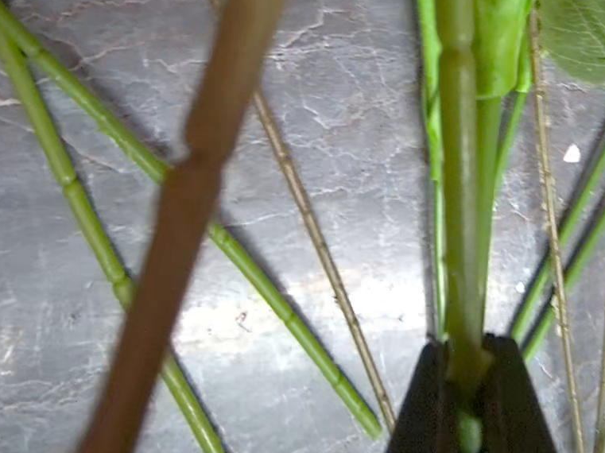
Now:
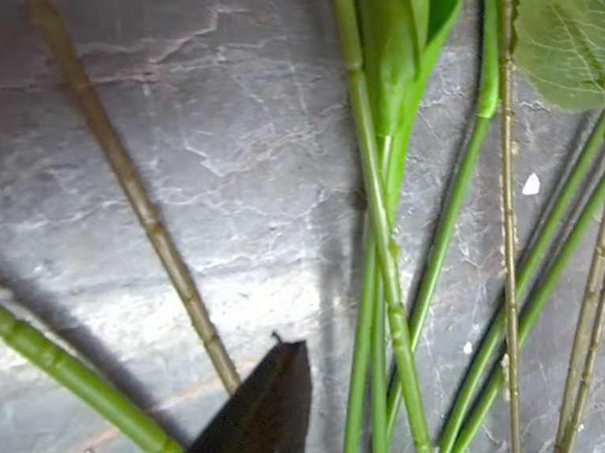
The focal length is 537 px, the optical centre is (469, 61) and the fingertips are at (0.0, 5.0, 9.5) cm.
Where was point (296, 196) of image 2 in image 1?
[379, 147]
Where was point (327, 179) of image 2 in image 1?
[401, 136]
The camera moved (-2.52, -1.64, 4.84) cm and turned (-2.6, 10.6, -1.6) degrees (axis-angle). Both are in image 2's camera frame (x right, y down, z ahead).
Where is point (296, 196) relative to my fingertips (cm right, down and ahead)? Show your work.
Same point in image 1: (379, 147)
Lens distortion: small
Corrected for the turn = (379, 147) rotated by (2.6, -10.6, 1.6) degrees = (271, 122)
Shift in y = 122 - 196 = -74 px
Pixels from centre = 122 - 61 = 61 px
Depth = (focal length * move down - pixels from centre * move ahead) / shift = (537 * (-1.64) - 61 * 4.84) / (-74) = (-880.68 - 295.24) / (-74) = -1175.92 / (-74) = 15.9 cm
Right of the camera ≈ -5.1 cm
Down from the camera ≈ 3.8 cm
Offset = (right, down, depth) - fingertips = (-5.1, 3.8, 15.9) - (0.0, 5.0, 9.5) = (-5.1, -1.2, 6.4) cm
Between the fingers? no
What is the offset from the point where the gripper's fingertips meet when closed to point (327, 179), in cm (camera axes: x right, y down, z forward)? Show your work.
Same point in image 1: (401, 136)
Lens distortion: small
Corrected for the turn = (401, 136) rotated by (2.6, -10.6, 1.6) degrees = (295, 110)
Shift in y = 110 - 179 = -69 px
Pixels from centre = 110 - 61 = 49 px
Depth = (focal length * move down - pixels from centre * move ahead) / shift = (537 * (-1.64) - 49 * 4.84) / (-69) = (-880.68 - 237.16) / (-69) = -1117.84 / (-69) = 16.2 cm
Right of the camera ≈ -4.3 cm
Down from the camera ≈ 3.3 cm
Offset = (right, down, depth) - fingertips = (-4.3, 3.3, 16.2) - (0.0, 5.0, 9.5) = (-4.3, -1.7, 6.7) cm
Between the fingers? no
